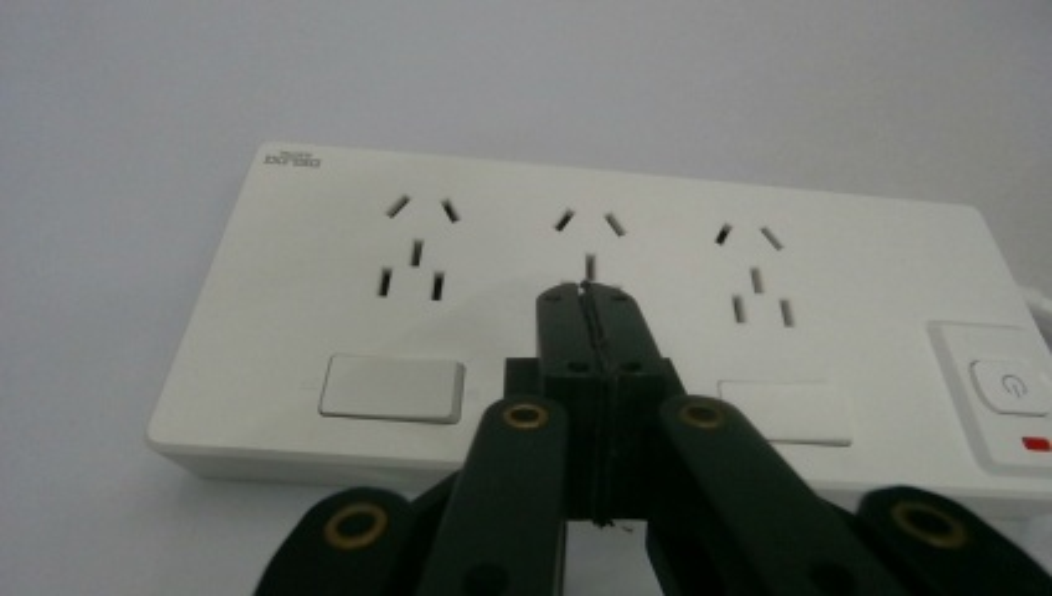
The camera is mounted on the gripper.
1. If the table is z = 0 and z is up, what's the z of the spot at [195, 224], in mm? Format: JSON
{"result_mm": 0}
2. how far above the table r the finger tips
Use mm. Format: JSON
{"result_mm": 37}
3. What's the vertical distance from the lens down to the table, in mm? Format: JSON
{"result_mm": 138}
